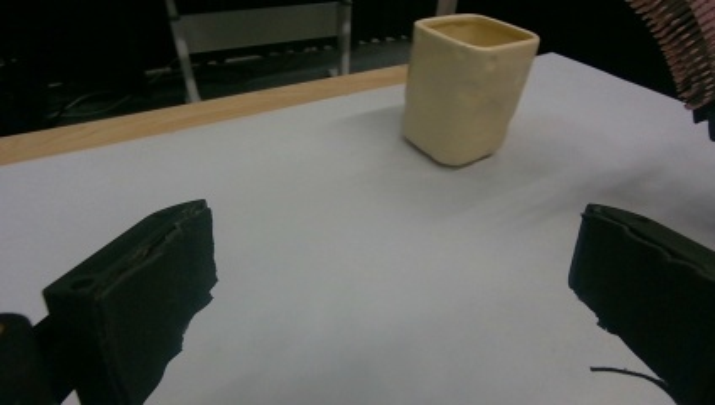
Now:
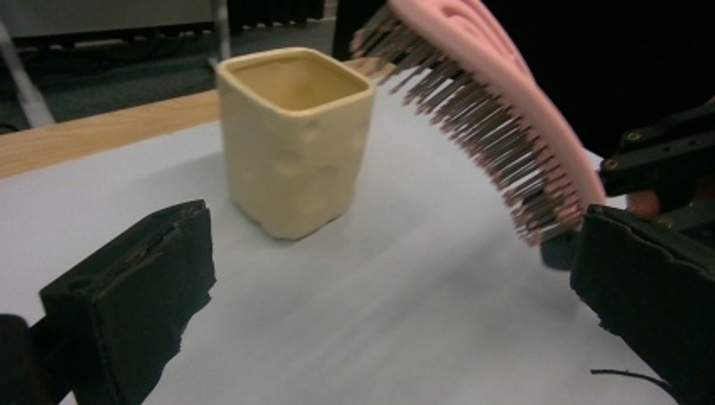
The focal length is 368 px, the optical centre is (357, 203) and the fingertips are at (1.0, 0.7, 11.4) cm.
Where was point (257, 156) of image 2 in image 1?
[441, 88]
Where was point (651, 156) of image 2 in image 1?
out of view
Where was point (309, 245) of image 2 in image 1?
[468, 173]
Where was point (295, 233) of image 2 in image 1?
[461, 160]
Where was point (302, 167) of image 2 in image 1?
[479, 96]
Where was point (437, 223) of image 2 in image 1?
[589, 157]
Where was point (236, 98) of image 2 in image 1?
[430, 45]
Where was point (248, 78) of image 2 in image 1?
[441, 31]
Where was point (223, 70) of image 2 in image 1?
[422, 25]
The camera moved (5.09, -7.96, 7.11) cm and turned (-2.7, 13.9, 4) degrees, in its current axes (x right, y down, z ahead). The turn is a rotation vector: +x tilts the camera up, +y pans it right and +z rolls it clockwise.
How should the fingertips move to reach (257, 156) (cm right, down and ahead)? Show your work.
Match in image 1: (441, 88)
Lens distortion: small
Corrected for the turn = (441, 88) rotated by (2.7, -13.9, -4) degrees = (342, 69)
Parallax in y = 69 − 156 = -87 px
Pixels from centre = 69 − 203 = -134 px
Depth = (focal length × move down − pixels from centre × move ahead) ÷ parallax = (368 × (-7.96) − (-134) × 7.11) ÷ (-87) = (-2929.28 − (-952.74)) ÷ (-87) = -1976.54 ÷ (-87) = 22.7 cm
Right of the camera = (x − centre x) × depth ÷ focal length = (257 − 357) × 22.7 ÷ 368 = -6.2 cm
Down from the camera = (y − centre y) × depth ÷ focal length = (156 − 203) × 22.7 ÷ 368 = -2.9 cm
From the fingertips = (right, down, depth) − fingertips = (-6.2, -2.9, 22.7) − (1.0, 0.7, 11.4) = (-7.2, -3.6, 11.3) cm
Between the fingers? no
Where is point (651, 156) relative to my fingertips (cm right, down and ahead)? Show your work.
Match in image 1: out of view, so can't triangulate
Depth ≈ 17.9 cm
Right of the camera ≈ 14.5 cm
Down from the camera ≈ -2.3 cm
From the fingertips = (right, down, depth) − fingertips = (14.5, -2.3, 17.9) − (1.0, 0.7, 11.4) = (13.5, -3.0, 6.5) cm
Between the fingers? no
